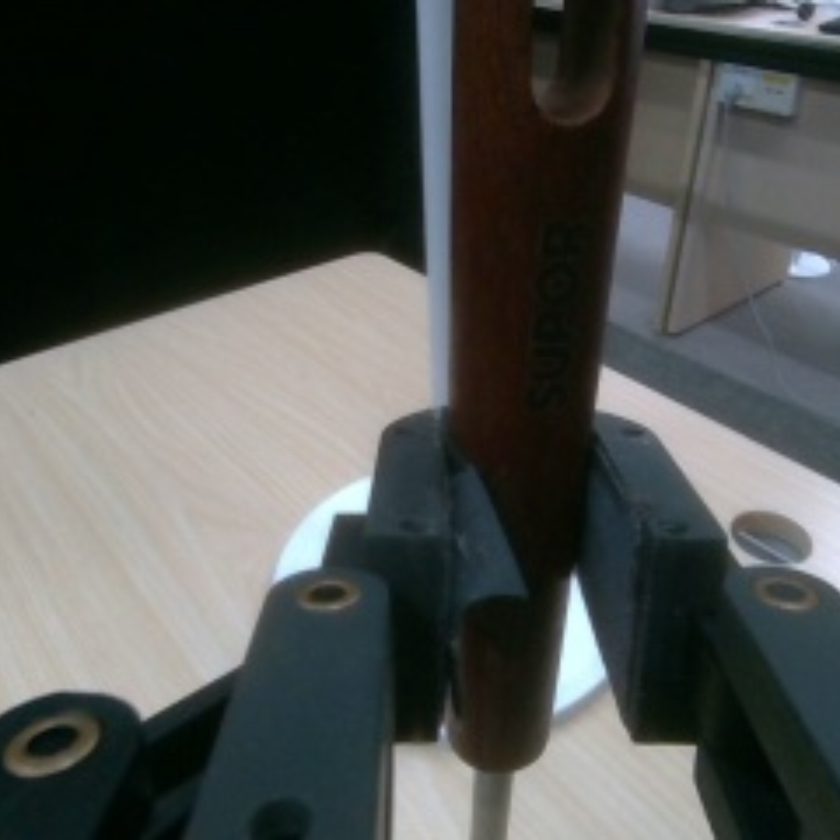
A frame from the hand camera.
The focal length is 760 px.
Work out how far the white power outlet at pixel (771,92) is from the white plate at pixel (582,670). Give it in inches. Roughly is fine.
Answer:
~64 in
